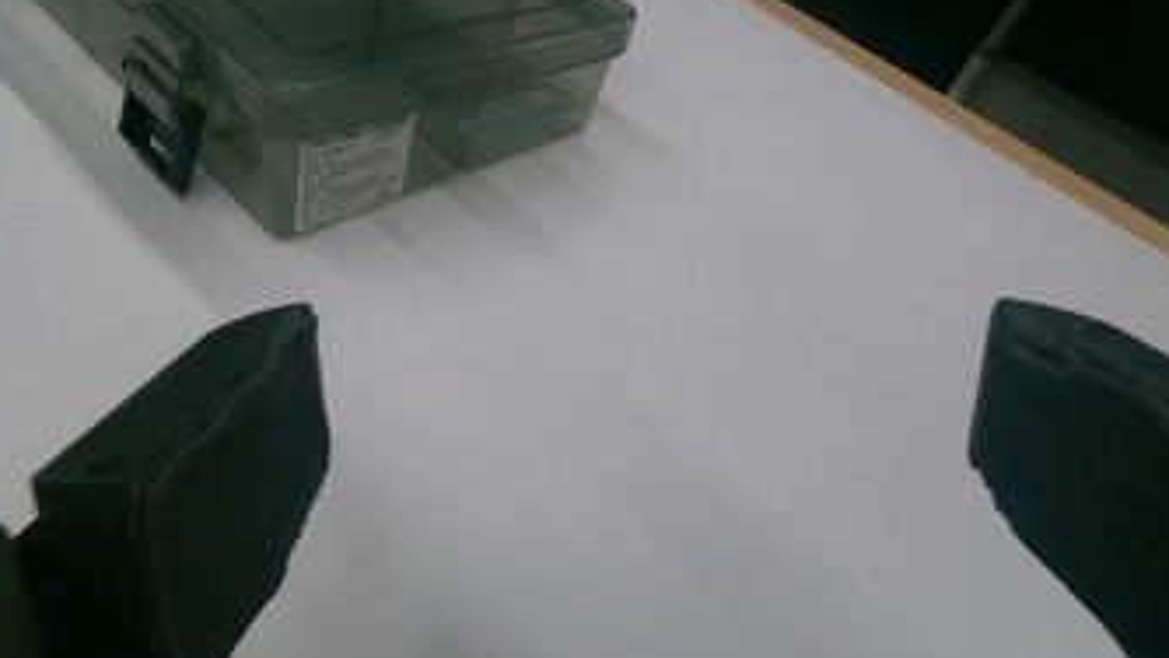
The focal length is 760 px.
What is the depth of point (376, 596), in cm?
13.9
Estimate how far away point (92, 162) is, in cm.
19.6
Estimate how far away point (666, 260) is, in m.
0.24
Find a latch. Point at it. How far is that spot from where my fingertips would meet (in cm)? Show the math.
Where the fingertips would meet: at (643, 331), depth ~ 11.2 cm
Latch: at (166, 120), depth ~ 18.1 cm
Ahead = object depth - fingertip depth = 18.1 - 11.2 = 6.9 cm
Right of the fingertips ~ -10.9 cm
Down from the fingertips ~ -4.6 cm
Straight-line distance = sqrt(ahead**2 + right**2 + down**2) = sqrt(6.9**2 + (-10.9)**2 + (-4.6)**2) = 13.7 cm
